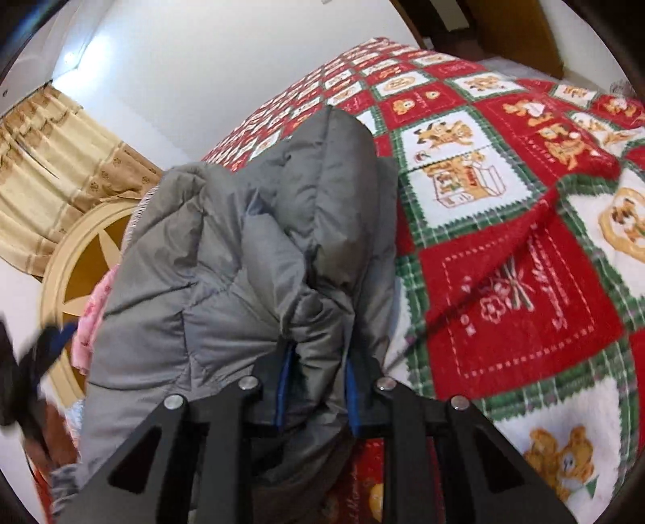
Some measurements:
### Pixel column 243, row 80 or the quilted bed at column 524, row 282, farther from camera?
pixel column 243, row 80

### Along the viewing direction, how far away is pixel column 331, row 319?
10.7 cm

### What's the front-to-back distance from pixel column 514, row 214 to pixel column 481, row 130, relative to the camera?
4.2 cm

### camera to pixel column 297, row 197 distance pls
12.8 cm

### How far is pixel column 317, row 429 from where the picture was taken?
9.9 cm

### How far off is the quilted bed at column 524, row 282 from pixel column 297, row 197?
12.6 cm

